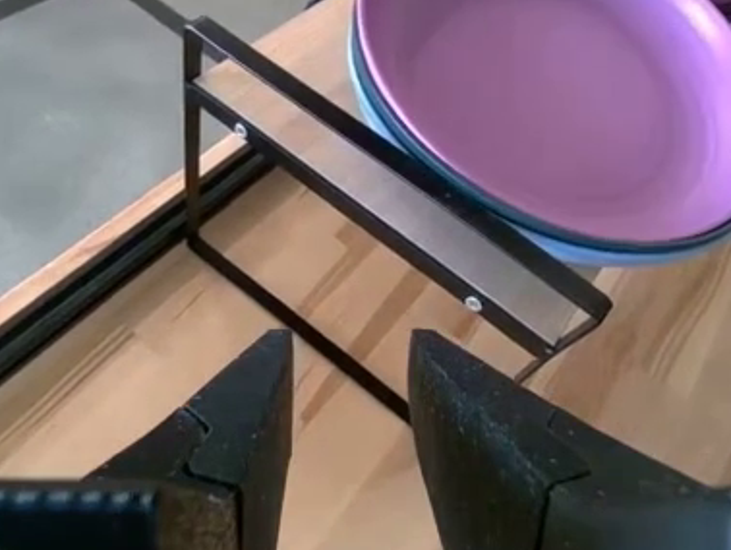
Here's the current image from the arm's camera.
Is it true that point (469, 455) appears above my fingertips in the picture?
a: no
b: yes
a
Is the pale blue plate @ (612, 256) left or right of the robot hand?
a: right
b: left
a
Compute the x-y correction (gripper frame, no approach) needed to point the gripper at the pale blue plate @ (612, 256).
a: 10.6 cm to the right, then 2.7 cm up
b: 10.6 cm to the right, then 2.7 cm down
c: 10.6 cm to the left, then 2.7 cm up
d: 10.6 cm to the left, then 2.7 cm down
b
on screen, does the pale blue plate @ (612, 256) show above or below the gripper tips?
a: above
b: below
a
